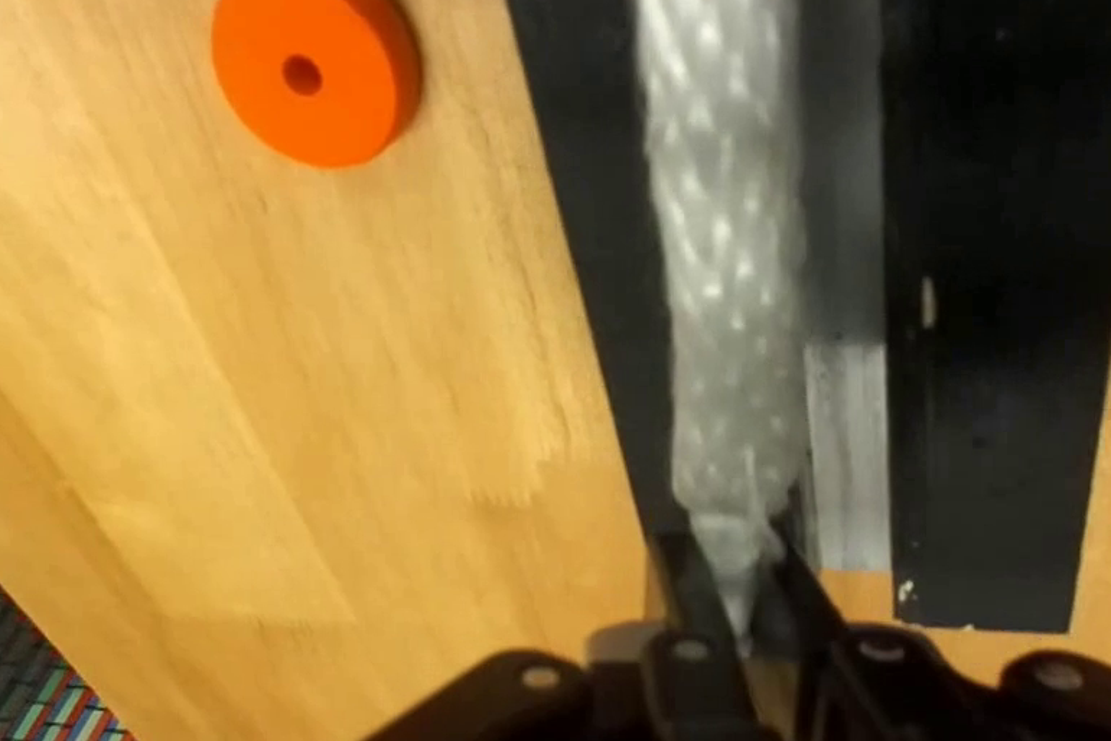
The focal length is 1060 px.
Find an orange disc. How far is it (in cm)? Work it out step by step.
Position in the image: (339, 71)
Edges: (212, 69), (422, 69)
Span in pixels = 422 - 212 = 210 px
Physical span ~ 3.8 cm
Distance = focal length * physical span / span in pixels = 1060 * 3.8 / 210 = 19.2 cm
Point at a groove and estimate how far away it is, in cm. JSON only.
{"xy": [852, 447], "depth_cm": 15.3}
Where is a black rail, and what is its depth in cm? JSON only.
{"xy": [996, 288], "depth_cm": 12.8}
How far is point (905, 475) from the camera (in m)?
0.15
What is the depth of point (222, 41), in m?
0.19
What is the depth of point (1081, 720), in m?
0.11
